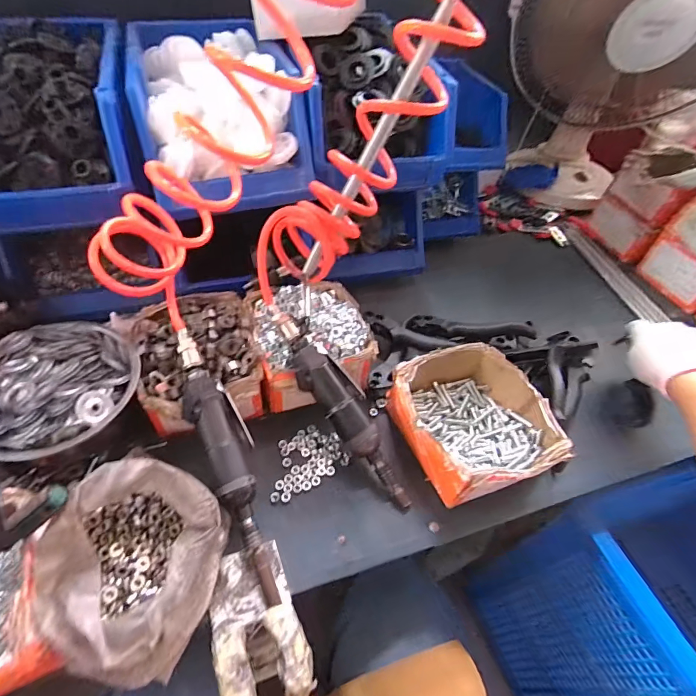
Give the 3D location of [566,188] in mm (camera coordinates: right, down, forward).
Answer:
(472, -345, 961)

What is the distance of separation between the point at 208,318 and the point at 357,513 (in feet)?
0.95

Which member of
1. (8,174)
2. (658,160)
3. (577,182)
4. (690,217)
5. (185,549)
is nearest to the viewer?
(185,549)

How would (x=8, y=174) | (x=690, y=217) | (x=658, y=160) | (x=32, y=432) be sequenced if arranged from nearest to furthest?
(x=32, y=432)
(x=8, y=174)
(x=690, y=217)
(x=658, y=160)

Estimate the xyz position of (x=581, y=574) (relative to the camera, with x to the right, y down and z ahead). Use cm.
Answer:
(34.3, 33.9, 60.6)

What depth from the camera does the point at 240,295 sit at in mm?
542

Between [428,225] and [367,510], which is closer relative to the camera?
[367,510]

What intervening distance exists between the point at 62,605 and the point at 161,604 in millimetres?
83

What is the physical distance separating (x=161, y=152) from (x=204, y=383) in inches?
10.97

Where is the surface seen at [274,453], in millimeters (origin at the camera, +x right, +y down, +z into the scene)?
(-91, 128, 465)

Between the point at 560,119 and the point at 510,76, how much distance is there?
8.55 inches

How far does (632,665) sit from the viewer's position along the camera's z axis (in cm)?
53.9

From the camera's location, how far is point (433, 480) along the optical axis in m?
0.45

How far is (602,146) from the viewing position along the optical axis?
115.8 cm

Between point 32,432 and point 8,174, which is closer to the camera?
point 32,432

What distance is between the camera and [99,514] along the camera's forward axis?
1.147 ft

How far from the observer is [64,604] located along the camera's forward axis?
0.29 metres

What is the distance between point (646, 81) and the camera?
924 mm

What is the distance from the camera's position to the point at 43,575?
288 millimetres

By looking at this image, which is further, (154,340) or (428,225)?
(428,225)

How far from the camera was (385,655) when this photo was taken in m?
0.48

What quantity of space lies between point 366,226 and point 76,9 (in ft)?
2.00

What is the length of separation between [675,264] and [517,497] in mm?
536
